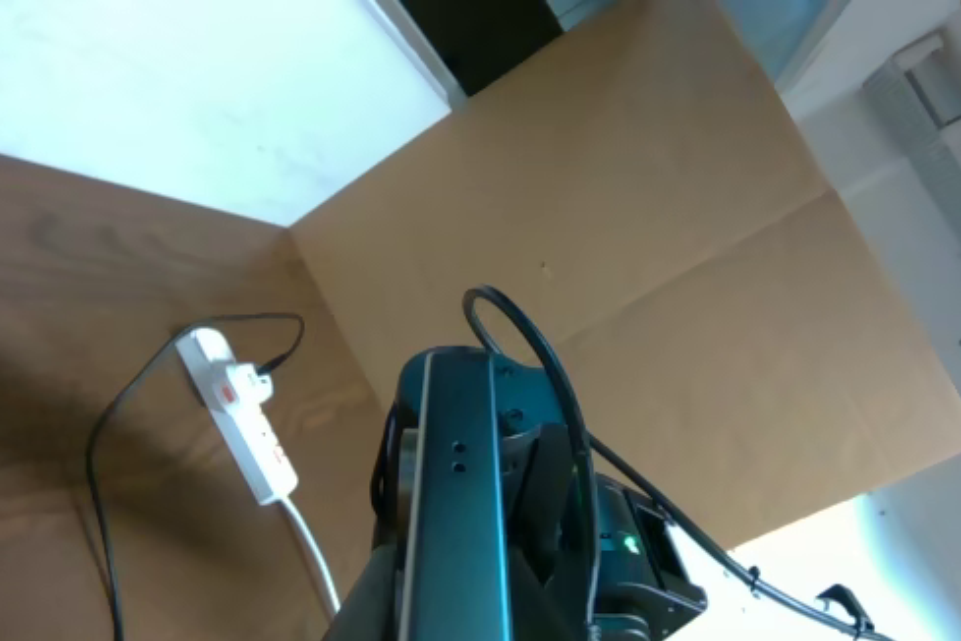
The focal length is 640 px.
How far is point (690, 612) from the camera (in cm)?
27.6
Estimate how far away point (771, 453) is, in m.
0.919
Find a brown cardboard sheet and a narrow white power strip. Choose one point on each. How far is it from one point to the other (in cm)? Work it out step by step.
Brown cardboard sheet: pixel (614, 189), depth ≈ 94.6 cm
Narrow white power strip: pixel (234, 390), depth ≈ 66.2 cm
Offset across the image ≈ 53.9 cm
Depth offset = 94.6 − 66.2 = 28.4 cm
Straight-line distance = √(offset across the image² + depth offset²) = √(53.9² + 28.4²) = 60.9 cm
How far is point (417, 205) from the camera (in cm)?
103.6
